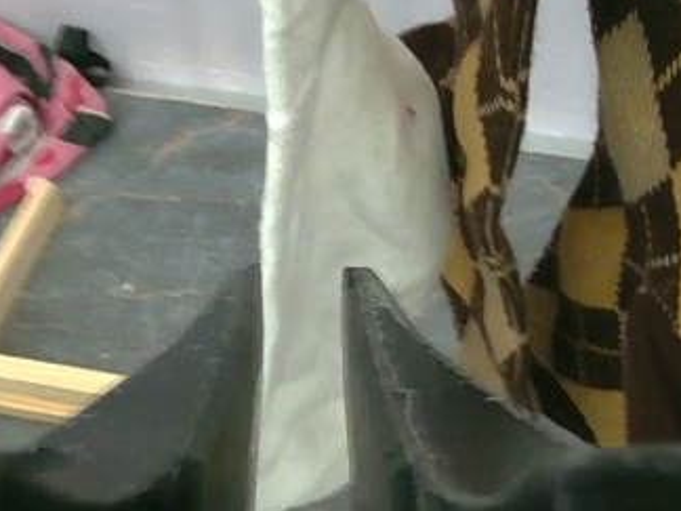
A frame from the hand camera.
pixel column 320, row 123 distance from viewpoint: 7.7 inches.
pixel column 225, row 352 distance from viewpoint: 4.1 inches.
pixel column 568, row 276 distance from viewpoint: 10.1 inches.
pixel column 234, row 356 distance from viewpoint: 4.1 inches.
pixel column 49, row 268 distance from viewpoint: 20.8 inches.
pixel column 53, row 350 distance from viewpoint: 19.4 inches.
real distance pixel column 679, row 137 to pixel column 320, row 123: 2.9 inches.
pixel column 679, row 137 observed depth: 6.9 inches.
